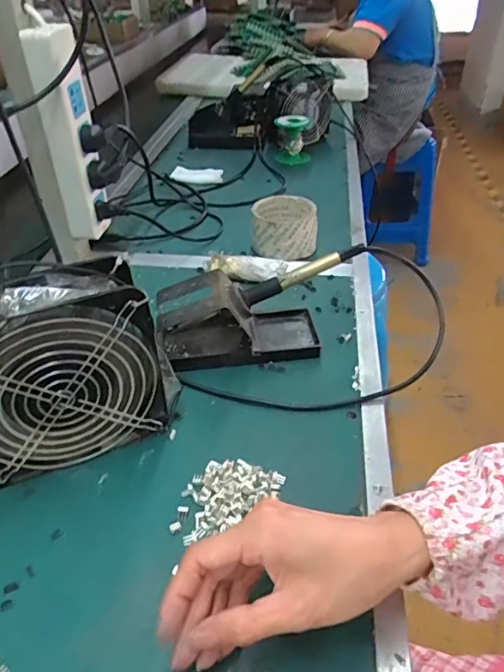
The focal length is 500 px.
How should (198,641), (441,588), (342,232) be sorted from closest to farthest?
(198,641) < (441,588) < (342,232)

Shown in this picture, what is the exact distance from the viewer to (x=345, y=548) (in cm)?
27.5

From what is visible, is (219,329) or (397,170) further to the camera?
(397,170)

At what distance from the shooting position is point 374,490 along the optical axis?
1.249 feet

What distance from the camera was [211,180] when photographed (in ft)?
2.89

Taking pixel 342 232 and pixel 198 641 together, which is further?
pixel 342 232

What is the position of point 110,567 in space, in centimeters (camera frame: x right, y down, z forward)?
(-9.7, 15.9, 34.5)

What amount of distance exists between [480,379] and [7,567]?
1.55m

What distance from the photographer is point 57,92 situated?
51.8cm

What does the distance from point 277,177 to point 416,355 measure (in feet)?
3.01

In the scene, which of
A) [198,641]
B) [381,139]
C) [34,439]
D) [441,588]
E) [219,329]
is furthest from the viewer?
[381,139]

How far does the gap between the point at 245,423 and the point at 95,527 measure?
0.482ft

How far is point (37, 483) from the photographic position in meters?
0.40

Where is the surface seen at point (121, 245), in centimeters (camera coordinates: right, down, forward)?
(-17.9, -12.4, 69.1)

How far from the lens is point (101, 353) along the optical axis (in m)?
0.36

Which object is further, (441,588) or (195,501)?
(195,501)

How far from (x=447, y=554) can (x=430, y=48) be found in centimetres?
195.9

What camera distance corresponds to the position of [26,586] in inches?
13.19

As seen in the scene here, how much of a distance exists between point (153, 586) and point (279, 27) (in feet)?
6.16

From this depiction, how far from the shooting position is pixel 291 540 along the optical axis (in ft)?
0.88

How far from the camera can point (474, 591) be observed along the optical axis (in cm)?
30.6

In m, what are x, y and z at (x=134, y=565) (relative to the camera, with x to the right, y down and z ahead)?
(-0.081, 0.157, 0.346)

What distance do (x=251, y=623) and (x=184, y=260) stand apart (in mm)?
476
